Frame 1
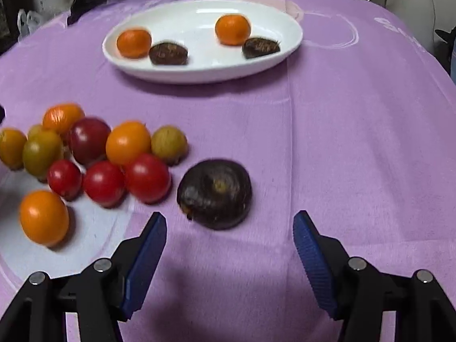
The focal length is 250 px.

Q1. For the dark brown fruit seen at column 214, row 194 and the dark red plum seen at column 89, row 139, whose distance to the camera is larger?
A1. the dark red plum

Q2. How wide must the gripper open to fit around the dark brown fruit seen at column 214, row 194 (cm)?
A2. 4.4cm

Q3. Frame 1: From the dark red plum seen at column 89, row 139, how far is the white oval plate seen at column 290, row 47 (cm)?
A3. 20.5cm

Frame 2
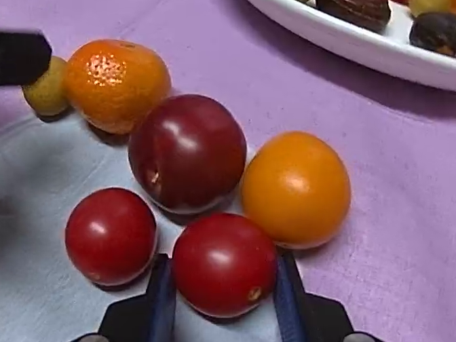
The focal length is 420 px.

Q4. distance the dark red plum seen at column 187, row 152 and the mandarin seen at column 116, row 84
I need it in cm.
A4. 4.4cm

